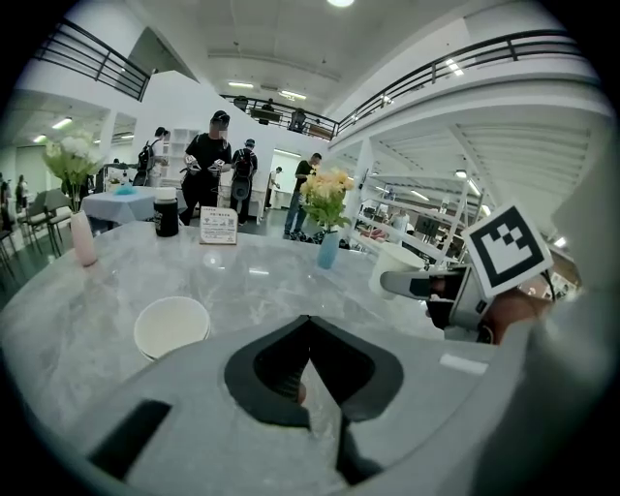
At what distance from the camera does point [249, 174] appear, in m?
approx. 2.495 m
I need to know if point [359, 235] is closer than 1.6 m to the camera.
nope
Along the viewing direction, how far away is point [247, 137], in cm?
approx. 272.3 cm
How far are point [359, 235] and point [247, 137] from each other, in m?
approx. 3.424 m
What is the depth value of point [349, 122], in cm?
approx. 372.5 cm
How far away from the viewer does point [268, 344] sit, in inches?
approx. 2.6 in
